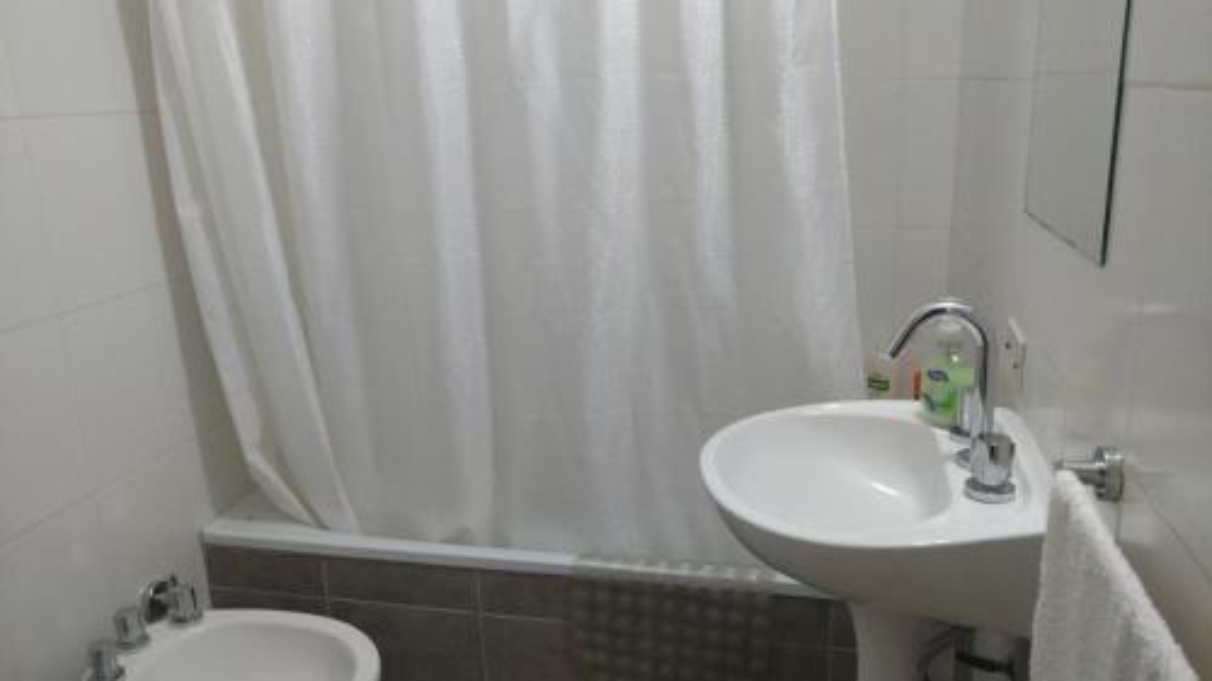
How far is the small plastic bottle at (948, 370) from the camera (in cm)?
144.5
